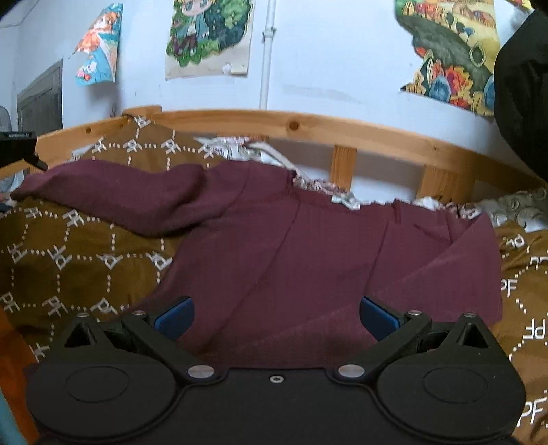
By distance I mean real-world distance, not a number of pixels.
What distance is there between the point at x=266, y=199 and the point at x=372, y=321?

32cm.

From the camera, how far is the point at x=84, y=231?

28cm.

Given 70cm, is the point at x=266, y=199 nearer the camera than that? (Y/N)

Y.

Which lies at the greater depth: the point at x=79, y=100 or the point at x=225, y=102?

The point at x=79, y=100.

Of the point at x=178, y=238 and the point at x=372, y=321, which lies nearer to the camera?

The point at x=372, y=321.

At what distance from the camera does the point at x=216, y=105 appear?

58cm.

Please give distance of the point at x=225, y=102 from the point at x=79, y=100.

73cm.

